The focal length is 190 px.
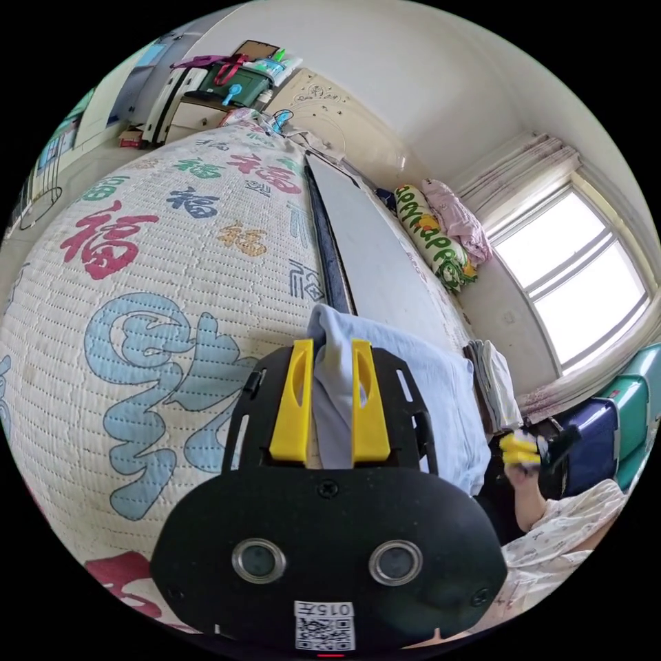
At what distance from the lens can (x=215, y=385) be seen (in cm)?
18.4

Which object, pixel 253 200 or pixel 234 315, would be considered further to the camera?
pixel 253 200

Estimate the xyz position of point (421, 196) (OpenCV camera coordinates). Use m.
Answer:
(1.070, -1.668, 1.800)

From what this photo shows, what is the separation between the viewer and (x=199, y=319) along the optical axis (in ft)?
0.659

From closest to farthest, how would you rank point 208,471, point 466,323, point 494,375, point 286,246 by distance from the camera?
point 208,471 → point 286,246 → point 494,375 → point 466,323

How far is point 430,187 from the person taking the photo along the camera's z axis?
1697 mm

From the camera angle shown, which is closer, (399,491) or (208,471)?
(399,491)

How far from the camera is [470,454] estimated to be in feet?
1.502

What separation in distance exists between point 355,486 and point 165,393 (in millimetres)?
199

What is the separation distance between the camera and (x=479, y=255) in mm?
1622

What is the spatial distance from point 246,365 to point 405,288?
60.0 cm

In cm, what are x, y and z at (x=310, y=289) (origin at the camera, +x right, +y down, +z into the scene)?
(-4.0, -8.6, 34.6)

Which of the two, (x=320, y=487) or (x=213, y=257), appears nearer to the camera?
(x=320, y=487)

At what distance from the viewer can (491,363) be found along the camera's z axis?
2.849 feet

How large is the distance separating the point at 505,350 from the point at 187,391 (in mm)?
2399

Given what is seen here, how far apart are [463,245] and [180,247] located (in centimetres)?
215.1

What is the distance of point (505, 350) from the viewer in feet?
5.036

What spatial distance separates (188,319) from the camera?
0.630 feet

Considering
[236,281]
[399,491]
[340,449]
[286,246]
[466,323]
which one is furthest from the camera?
[466,323]

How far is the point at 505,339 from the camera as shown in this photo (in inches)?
61.27

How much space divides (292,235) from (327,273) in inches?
4.76

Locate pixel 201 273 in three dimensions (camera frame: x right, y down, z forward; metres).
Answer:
(-0.182, -0.088, 0.224)

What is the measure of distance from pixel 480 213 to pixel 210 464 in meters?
3.089
